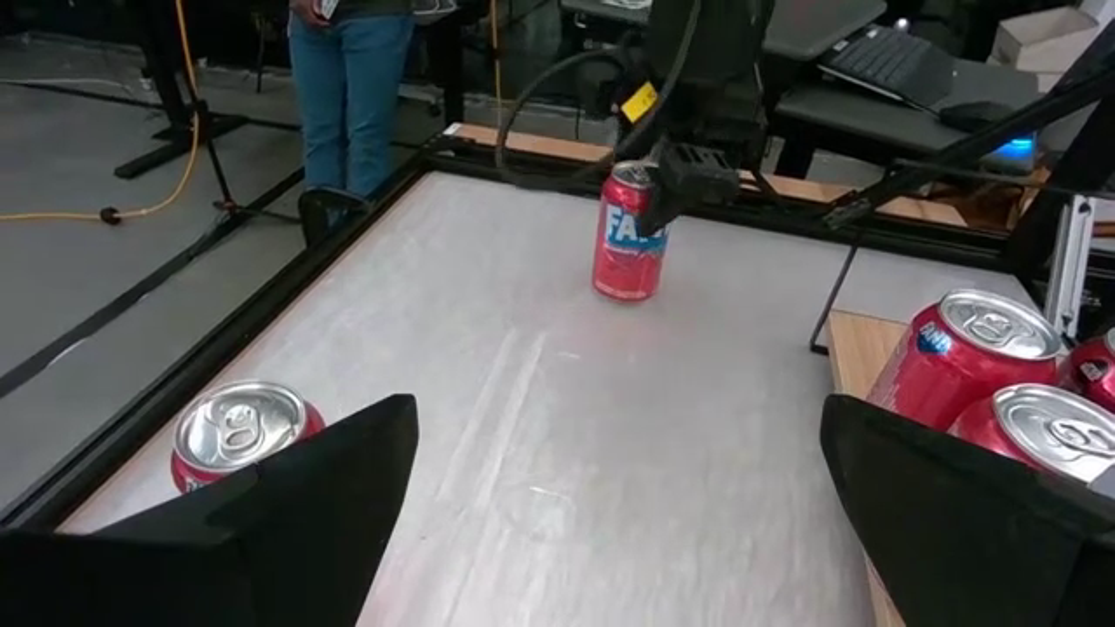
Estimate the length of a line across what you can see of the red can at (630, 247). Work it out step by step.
Actual size ≈ 12.8 cm
Opposite edges: (625, 300), (640, 162)
Size in pixels = √((640 - 625)² + (300 - 162)²) = 139 px
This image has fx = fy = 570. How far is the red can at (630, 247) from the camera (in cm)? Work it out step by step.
Depth = focal length × actual size / size in pixels = 570 × 12.8 / 139 = 52.5 cm
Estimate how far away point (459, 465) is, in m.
0.389
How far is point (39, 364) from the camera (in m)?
1.505
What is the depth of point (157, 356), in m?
1.556
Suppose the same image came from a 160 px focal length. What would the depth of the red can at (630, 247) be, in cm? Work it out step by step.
Depth = focal length × actual size / size in pixels = 160 × 12.8 / 139 = 14.7 cm
